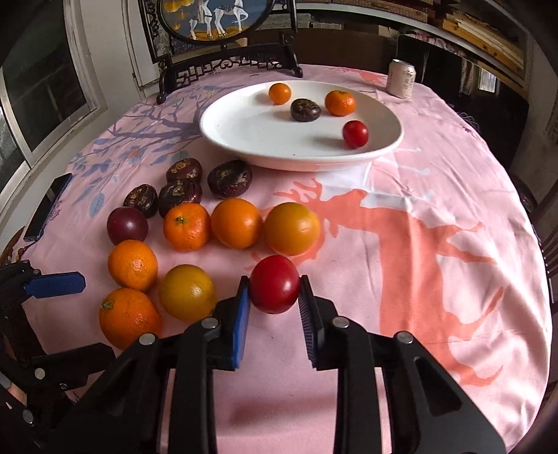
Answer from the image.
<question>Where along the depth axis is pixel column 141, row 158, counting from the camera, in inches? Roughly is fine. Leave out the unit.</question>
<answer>10</answer>
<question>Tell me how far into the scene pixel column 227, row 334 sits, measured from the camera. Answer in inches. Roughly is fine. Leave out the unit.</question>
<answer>3</answer>
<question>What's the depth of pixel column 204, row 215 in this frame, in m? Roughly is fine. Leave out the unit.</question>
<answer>0.15</answer>
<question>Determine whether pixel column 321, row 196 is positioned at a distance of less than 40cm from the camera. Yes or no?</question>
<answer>yes</answer>
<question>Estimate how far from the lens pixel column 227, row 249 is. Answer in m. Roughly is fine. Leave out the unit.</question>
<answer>0.16</answer>
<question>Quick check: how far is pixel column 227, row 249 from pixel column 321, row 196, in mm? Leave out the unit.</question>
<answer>92</answer>
